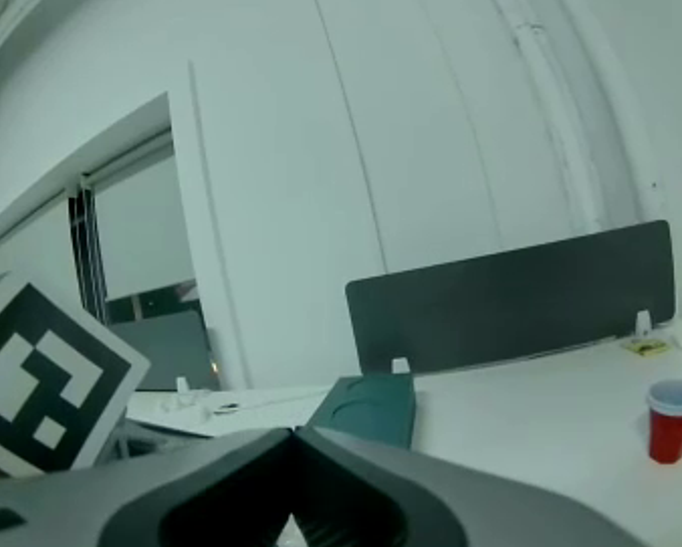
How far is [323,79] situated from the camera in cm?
79.4

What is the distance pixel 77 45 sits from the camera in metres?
0.97

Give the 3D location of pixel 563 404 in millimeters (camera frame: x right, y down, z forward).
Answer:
(380, 214, 439)

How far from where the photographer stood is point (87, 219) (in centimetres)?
117.0

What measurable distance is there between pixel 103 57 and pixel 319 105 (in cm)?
108.2

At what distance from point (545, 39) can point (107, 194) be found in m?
1.72

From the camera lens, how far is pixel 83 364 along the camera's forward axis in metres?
0.09

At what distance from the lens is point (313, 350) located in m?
0.84

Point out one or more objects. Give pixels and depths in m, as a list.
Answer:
- box (364,408): 0.463 m

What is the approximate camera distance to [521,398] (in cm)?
49.8

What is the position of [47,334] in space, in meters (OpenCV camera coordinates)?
(-0.101, 0.021, 0.077)

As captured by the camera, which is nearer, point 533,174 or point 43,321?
point 43,321

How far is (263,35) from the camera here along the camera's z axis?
0.82m

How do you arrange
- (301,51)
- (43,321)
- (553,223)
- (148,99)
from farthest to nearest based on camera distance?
(148,99), (301,51), (553,223), (43,321)

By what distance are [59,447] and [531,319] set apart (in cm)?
76.6

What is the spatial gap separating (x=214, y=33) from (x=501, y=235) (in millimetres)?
1109

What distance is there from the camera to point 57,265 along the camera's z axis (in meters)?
1.21

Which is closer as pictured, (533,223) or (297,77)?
(533,223)
